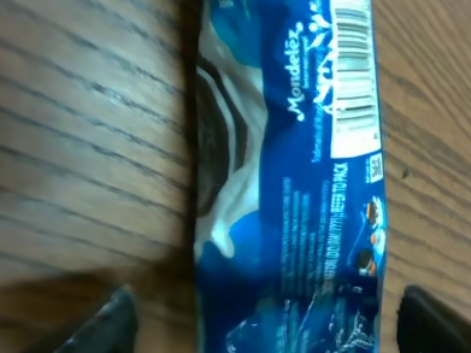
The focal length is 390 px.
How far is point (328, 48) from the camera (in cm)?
8.3
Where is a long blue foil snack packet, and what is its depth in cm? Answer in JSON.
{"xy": [287, 189], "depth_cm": 8.4}
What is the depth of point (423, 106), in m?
0.167
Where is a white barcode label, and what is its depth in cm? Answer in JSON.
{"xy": [353, 62], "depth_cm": 8.7}
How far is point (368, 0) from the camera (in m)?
0.091
